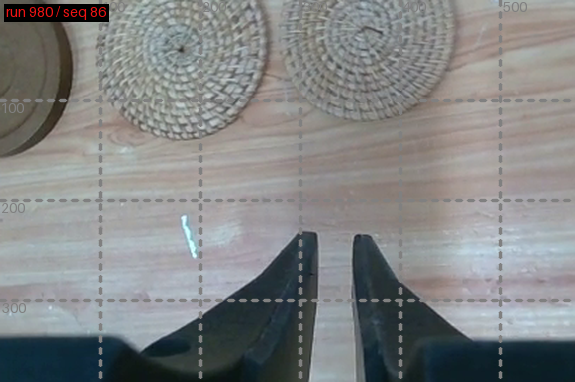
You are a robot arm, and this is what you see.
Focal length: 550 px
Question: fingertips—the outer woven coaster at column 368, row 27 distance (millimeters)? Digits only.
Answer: 180

